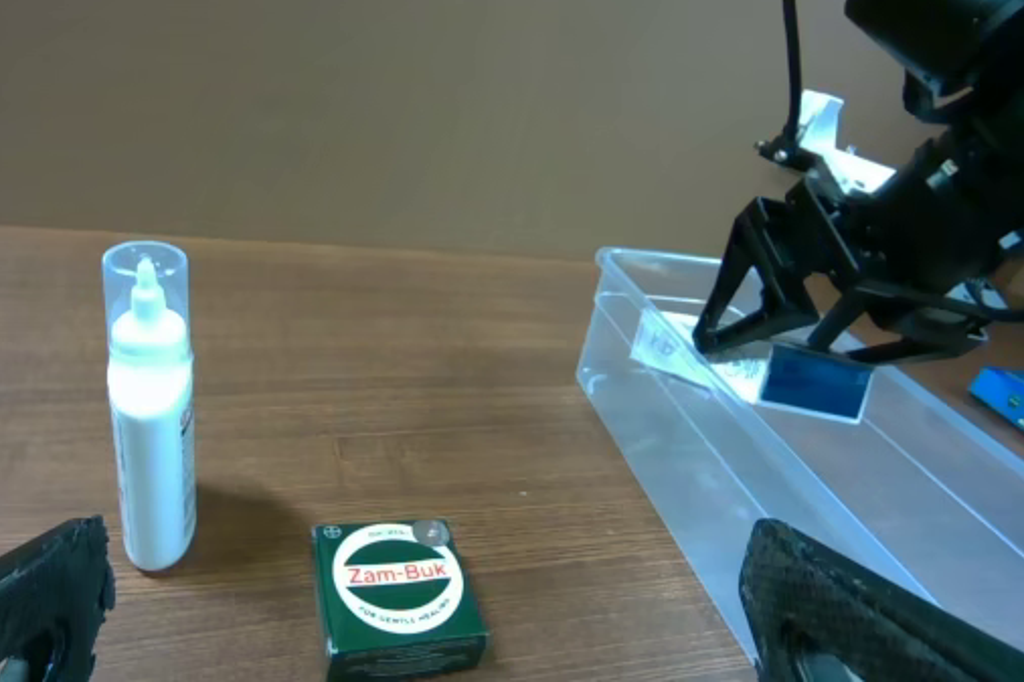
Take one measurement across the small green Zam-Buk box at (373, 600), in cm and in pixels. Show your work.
Physical size: about 6.3 cm
Opposite edges: (320, 607), (471, 589)
Size in the image = sqrt((471 - 320)^2 + (607 - 589)^2) = 152 px
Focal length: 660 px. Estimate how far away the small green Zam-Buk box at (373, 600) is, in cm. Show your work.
Distance from the camera = focal length * physical size / size in the image = 660 * 6.3 / 152 = 27.4 cm
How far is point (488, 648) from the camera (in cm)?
28.4
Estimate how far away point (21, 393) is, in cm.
37.1
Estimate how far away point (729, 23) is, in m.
0.60
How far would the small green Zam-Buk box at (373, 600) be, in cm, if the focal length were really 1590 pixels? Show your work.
Distance from the camera = focal length * physical size / size in the image = 1590 * 6.3 / 152 = 65.9 cm
